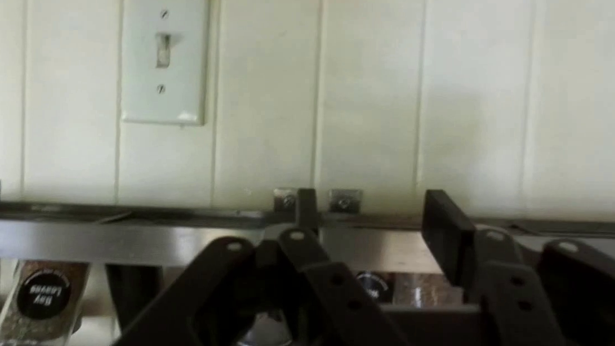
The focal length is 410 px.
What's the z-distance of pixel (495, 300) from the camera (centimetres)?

~9.1 cm.

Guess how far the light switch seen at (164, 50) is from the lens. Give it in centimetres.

~33.7 cm.

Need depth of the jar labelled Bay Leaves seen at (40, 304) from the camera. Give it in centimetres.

~24.8 cm.

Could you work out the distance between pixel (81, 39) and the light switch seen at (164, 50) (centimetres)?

~7.2 cm.

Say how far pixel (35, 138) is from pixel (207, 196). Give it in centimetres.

~15.6 cm.

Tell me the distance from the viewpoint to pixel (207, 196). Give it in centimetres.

~33.8 cm.

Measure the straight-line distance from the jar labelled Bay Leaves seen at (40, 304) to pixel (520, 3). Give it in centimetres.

~41.1 cm.

